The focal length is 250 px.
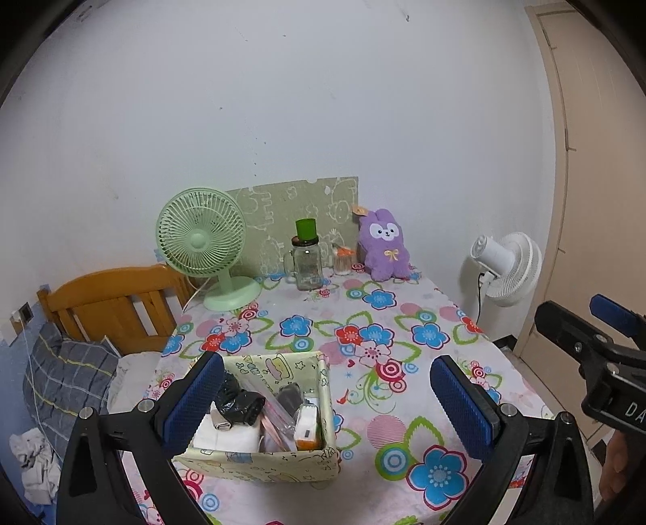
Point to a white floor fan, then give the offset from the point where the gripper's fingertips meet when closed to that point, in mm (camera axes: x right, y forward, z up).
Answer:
(504, 268), offset (630, 581, 84)

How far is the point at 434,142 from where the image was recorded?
67.6 cm

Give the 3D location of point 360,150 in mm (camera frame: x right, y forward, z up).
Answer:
(104, 665, 396)

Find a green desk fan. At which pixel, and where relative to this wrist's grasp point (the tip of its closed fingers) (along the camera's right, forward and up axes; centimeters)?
(202, 246), offset (-26.6, 35.5, 11.2)

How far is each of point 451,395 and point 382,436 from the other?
10.63 inches

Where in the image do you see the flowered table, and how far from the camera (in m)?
(403, 322), 0.519 m

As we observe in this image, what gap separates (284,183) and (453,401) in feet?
2.313

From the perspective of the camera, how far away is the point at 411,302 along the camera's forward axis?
0.585 m

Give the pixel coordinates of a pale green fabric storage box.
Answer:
(258, 465)

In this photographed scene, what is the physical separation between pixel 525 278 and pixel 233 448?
34.86 inches

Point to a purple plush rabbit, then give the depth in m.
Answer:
(384, 243), 0.684 m

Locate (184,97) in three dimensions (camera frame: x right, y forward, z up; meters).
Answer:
(-0.414, 0.486, 0.542)

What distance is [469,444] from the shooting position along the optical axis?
64 mm

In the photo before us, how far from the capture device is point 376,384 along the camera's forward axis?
384 millimetres

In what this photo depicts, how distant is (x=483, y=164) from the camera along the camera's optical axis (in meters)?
0.731

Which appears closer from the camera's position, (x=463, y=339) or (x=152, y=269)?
(x=463, y=339)

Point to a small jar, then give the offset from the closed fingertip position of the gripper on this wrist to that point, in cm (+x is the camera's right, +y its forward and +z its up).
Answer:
(342, 261), offset (5.2, 59.9, 9.7)

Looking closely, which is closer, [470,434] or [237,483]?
[470,434]

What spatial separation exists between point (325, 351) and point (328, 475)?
0.255 metres

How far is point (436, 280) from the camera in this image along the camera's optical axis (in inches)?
36.14

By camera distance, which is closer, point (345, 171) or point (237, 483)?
point (237, 483)

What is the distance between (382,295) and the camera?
0.629m

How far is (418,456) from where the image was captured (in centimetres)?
25.4
